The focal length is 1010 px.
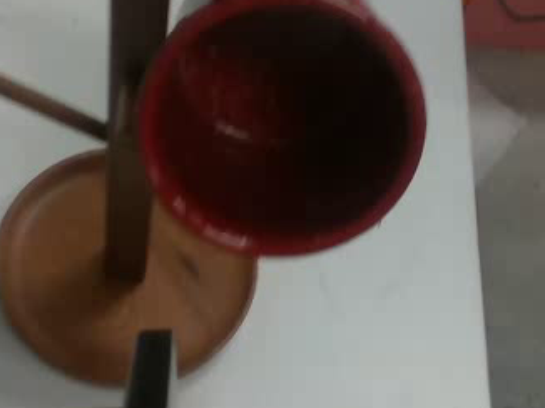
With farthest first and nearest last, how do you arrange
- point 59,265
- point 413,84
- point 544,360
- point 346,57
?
point 544,360, point 59,265, point 346,57, point 413,84

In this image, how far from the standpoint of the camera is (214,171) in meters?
0.407

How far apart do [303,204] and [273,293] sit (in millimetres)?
202

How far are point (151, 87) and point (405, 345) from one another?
0.296m

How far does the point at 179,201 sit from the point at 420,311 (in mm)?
272

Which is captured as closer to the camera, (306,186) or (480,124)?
(306,186)

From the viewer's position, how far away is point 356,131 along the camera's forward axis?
1.345ft

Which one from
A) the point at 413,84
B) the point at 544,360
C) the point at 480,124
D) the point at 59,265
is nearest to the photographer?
the point at 413,84

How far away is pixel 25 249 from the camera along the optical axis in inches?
22.11

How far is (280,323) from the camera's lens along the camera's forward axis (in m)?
0.578

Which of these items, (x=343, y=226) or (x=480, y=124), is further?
(x=480, y=124)

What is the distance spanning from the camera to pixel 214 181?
1.309ft

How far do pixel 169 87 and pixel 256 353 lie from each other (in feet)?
0.744

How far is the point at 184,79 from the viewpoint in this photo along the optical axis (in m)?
0.417

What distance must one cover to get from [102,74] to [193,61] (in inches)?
9.76

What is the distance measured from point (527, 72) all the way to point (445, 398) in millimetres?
950

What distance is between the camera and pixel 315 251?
364 mm

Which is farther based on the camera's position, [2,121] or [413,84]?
[2,121]

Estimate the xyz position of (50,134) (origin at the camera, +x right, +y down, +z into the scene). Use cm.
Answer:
(-13.9, -4.3, 62.6)

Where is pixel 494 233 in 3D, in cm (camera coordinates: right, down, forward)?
(27.9, 3.6, 129.4)

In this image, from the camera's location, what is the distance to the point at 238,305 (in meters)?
0.566

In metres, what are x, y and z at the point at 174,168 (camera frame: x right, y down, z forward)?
(-0.036, -0.013, 0.370)

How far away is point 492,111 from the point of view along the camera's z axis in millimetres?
1384
